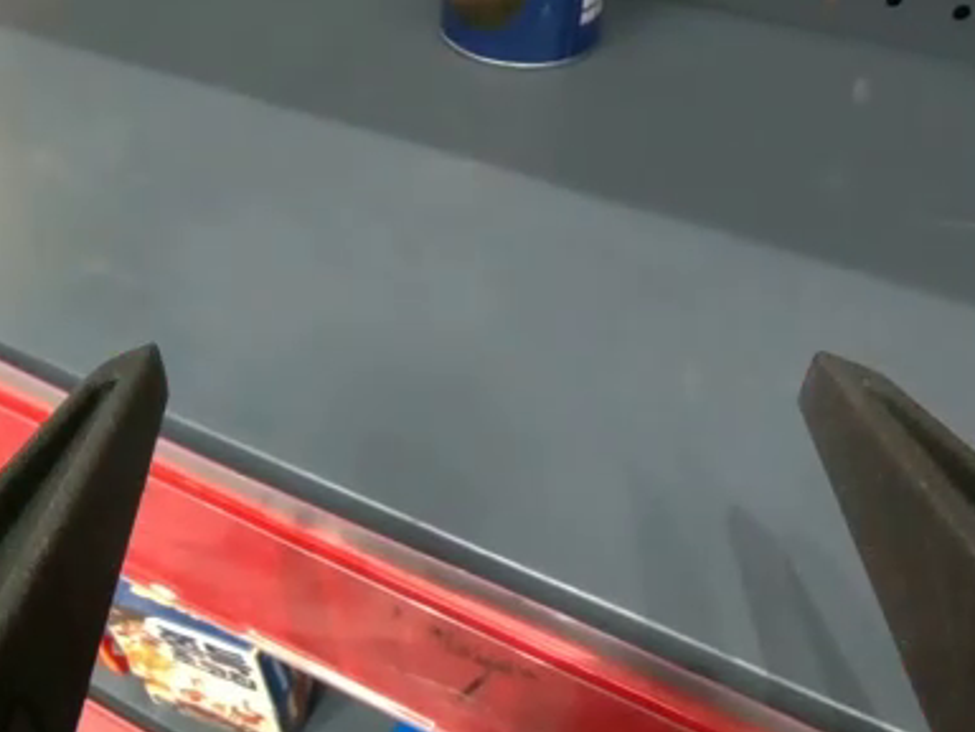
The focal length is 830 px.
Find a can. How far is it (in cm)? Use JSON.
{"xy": [521, 6], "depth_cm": 30.5}
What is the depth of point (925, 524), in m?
0.093
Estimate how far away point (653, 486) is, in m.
0.207
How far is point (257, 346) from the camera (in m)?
0.231
